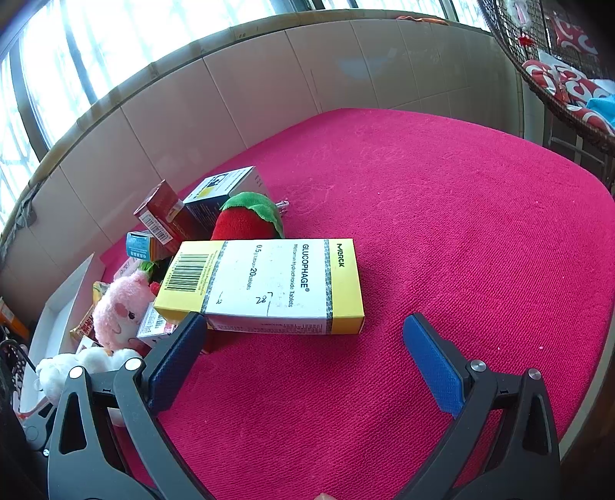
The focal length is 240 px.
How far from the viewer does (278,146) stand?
42.9 centimetres

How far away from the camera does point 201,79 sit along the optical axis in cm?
35.5

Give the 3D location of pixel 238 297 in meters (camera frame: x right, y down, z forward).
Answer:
(-0.040, 0.026, 0.137)

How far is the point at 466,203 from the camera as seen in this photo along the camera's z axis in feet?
0.589

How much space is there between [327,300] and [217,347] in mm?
97

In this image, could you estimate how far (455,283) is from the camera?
136 mm

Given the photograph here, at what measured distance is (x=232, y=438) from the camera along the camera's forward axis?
0.111 meters

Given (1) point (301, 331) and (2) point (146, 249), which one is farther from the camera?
(2) point (146, 249)

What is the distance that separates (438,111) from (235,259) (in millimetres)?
935

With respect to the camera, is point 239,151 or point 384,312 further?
point 239,151

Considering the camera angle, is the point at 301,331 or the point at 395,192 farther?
the point at 395,192

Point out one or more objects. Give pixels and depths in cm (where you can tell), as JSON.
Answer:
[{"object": "small blue box", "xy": [140, 244], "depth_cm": 20.5}, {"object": "plush strawberry", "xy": [250, 221], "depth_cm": 19.6}, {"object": "dark blue box", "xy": [223, 189], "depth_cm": 22.7}, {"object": "pink plush pig", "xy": [121, 307], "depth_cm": 14.9}, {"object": "wicker chair", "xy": [557, 57]}, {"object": "white box", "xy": [65, 300]}]

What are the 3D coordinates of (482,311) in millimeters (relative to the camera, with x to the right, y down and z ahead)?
(110, 35, 115)

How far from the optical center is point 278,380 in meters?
0.133

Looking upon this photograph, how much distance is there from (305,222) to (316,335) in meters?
0.118

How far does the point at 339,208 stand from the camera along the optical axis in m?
0.230

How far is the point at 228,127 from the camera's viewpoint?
0.443 meters

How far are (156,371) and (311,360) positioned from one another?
95 millimetres
